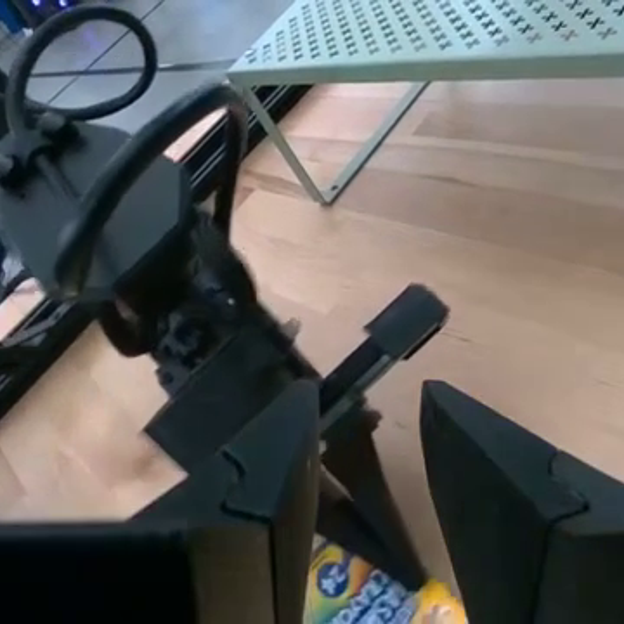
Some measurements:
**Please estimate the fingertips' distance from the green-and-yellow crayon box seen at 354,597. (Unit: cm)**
Something like 20.4 centimeters.

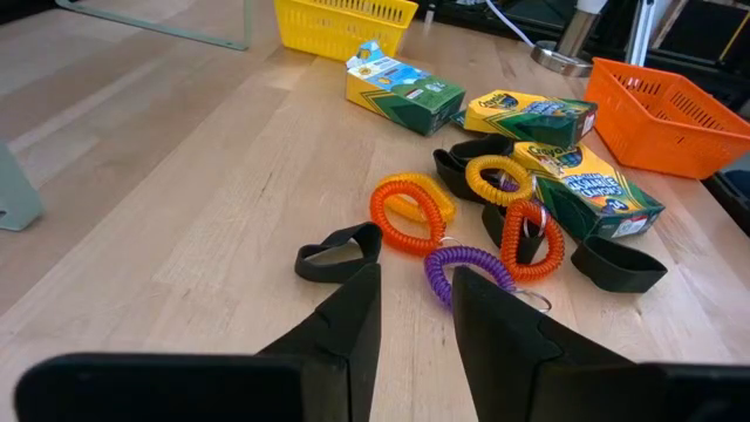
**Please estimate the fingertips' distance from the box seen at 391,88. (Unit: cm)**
Something like 33.8 centimeters.

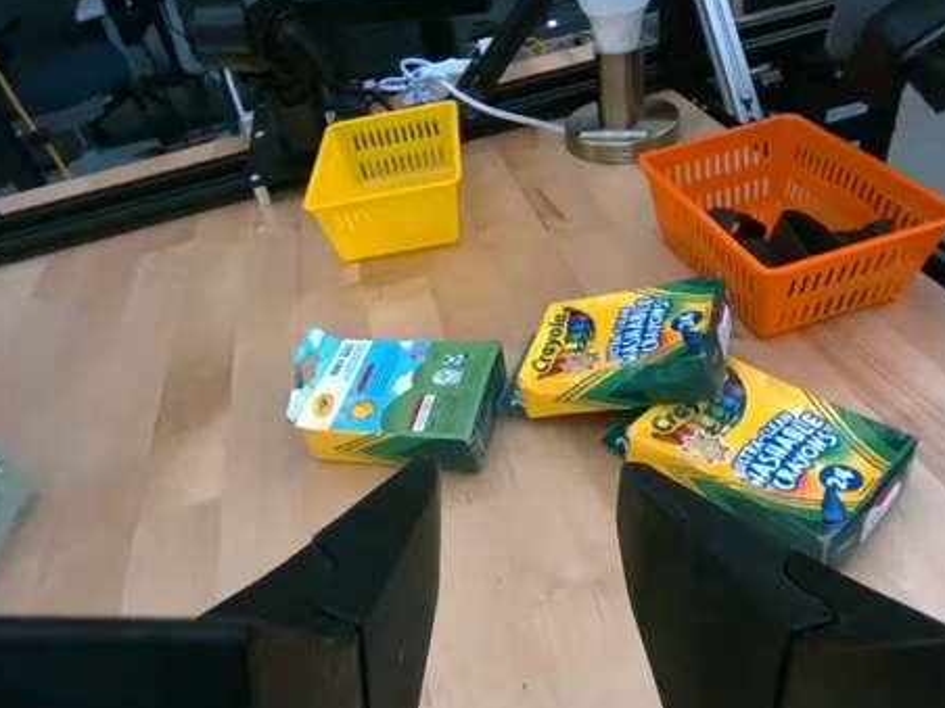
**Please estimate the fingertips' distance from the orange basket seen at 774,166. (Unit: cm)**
Something like 43.6 centimeters.

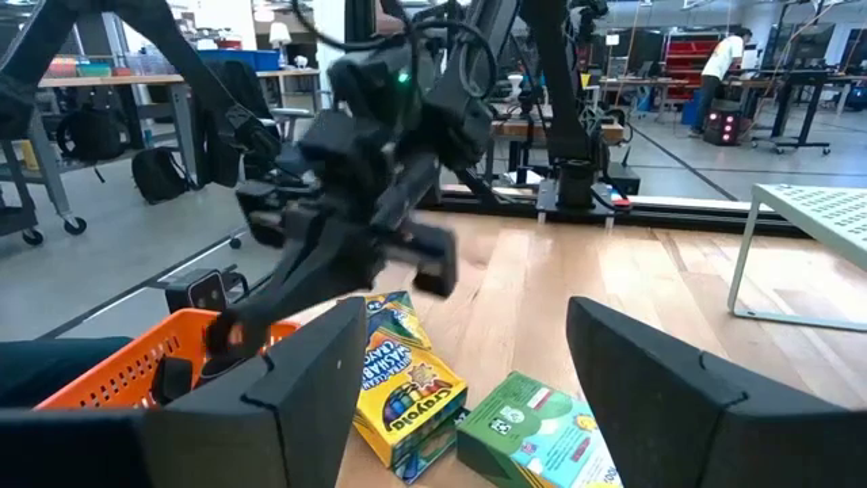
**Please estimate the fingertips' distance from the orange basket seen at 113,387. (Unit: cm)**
Something like 27.8 centimeters.

